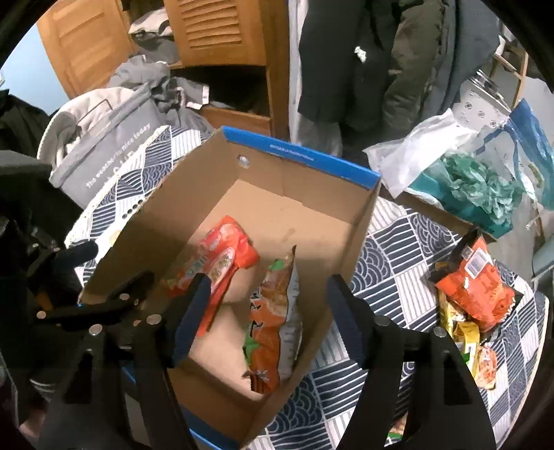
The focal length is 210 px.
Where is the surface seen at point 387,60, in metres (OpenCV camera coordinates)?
(0.252, -0.347, 0.298)

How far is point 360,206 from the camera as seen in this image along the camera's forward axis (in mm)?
260

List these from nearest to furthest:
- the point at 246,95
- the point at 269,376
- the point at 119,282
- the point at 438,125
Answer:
the point at 269,376 < the point at 119,282 < the point at 438,125 < the point at 246,95

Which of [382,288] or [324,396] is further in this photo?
[382,288]

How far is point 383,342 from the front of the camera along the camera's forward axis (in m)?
0.059

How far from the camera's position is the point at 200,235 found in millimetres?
320

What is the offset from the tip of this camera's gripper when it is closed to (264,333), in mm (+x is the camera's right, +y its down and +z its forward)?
(-5, 67, 53)

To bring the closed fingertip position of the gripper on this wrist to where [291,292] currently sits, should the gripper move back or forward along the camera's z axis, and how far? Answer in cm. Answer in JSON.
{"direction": "forward", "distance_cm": 7.7}

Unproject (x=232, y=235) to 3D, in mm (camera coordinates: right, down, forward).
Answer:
(-46, 15, 274)

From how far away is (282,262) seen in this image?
8.35 inches

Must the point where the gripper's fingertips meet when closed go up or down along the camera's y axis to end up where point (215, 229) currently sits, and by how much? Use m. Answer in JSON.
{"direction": "up", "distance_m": 0.029}

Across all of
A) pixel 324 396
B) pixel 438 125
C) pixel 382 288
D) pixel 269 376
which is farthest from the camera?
pixel 438 125

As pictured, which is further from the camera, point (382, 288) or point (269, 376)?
point (382, 288)

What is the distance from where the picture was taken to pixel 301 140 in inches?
26.18

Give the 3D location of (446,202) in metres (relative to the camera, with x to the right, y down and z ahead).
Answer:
(0.386, -0.047, 0.340)

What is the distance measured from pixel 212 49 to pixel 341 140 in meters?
0.574

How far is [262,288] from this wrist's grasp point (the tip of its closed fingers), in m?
0.085

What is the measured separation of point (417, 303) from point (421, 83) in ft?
1.308

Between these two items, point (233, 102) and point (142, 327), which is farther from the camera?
point (233, 102)

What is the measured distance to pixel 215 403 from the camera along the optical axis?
17.2 cm

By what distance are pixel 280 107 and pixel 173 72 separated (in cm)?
55.3

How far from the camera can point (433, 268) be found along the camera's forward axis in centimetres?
24.9

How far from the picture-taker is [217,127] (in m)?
0.851

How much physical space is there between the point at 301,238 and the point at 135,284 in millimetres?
225

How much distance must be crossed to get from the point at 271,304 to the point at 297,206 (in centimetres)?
17.1

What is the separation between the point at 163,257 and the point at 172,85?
790 millimetres

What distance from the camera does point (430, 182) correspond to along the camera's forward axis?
335mm
